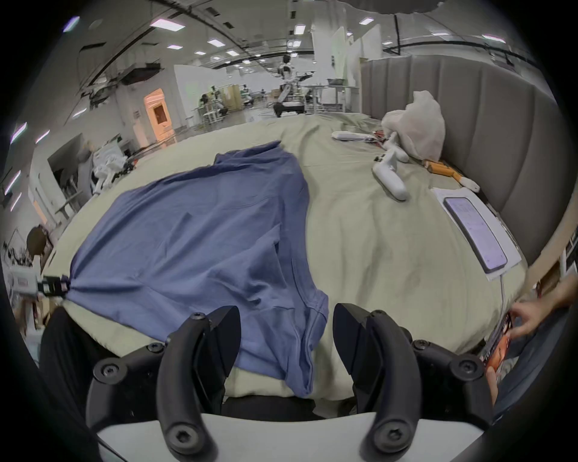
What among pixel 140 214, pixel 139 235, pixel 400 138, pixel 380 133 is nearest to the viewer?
pixel 139 235

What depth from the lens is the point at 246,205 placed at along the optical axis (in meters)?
0.257

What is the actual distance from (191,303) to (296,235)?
145 mm

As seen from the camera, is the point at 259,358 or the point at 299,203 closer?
the point at 259,358

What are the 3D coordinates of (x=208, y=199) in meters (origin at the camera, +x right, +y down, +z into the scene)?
(-0.151, -0.059, 0.295)

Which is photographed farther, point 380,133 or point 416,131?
point 380,133

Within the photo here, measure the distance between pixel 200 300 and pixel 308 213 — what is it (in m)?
0.177

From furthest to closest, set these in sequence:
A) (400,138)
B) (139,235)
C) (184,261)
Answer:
(400,138) > (139,235) > (184,261)

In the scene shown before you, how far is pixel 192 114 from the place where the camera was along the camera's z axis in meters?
4.659

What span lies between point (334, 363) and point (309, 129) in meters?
0.660

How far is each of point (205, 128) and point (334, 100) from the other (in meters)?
3.710

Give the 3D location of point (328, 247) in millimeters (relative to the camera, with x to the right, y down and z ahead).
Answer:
(47, 18, 198)

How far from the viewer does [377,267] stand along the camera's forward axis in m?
0.171

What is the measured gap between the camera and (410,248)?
0.181m

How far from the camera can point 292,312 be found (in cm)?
13.2

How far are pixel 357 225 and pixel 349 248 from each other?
0.043 m

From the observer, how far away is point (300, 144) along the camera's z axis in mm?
453

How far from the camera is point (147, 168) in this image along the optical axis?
61.8cm

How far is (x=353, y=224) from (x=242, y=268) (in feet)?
0.503

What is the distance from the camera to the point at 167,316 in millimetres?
133

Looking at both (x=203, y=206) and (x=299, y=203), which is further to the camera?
(x=203, y=206)

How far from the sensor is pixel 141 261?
0.199 metres

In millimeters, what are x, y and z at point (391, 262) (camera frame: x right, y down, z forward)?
(116, 35, 172)
